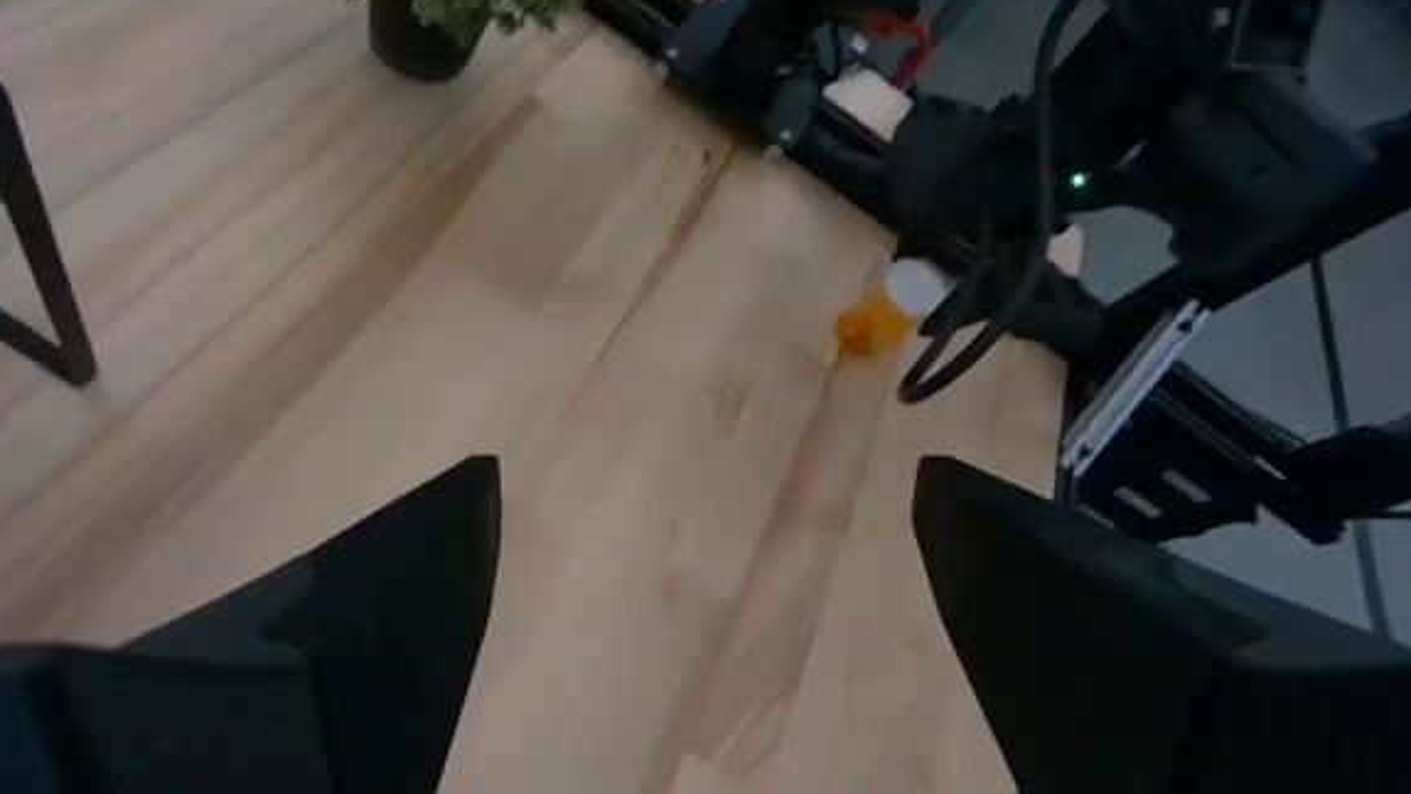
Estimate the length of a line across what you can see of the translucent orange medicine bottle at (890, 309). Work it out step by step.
Actual size ≈ 8.2 cm
Edges: (847, 353), (934, 266)
Apparent size = √((934 − 847)² + (353 − 266)²) = 123 px
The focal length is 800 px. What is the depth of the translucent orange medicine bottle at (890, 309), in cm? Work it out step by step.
Distance from the camera = focal length × actual size / apparent size = 800 × 8.2 / 123 = 53.3 cm
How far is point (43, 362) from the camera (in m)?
0.346
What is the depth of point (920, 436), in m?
0.552
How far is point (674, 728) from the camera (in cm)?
38.6
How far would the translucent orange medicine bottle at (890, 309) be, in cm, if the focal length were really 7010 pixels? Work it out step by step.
Distance from the camera = focal length × actual size / apparent size = 7010 × 8.2 / 123 = 467.3 cm
